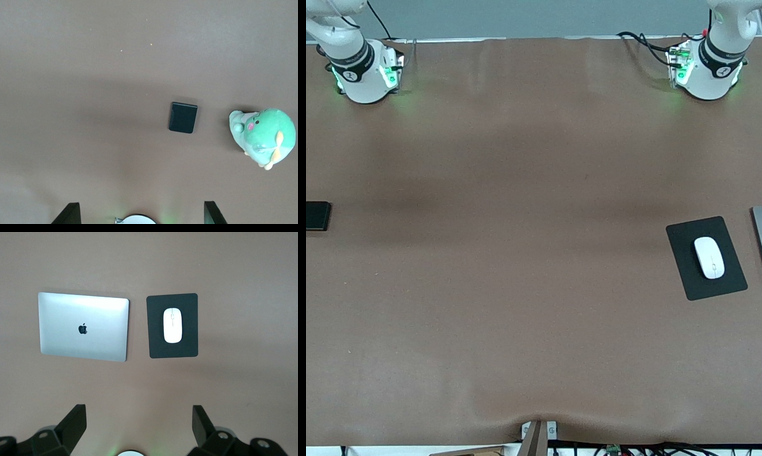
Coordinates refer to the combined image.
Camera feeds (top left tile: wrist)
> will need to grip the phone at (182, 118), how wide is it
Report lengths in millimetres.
75
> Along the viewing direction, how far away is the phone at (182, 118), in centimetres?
60.9
